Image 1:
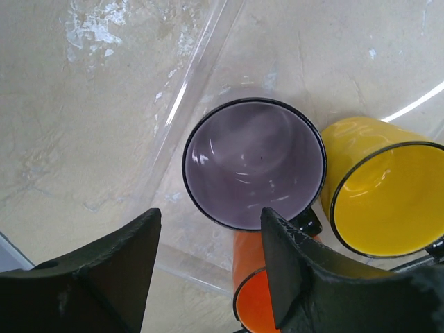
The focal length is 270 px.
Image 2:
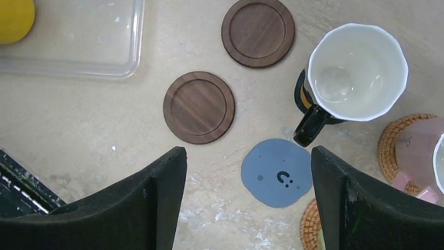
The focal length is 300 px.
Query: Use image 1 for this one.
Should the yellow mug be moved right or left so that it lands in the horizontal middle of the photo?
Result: left
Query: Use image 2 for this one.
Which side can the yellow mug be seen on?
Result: left
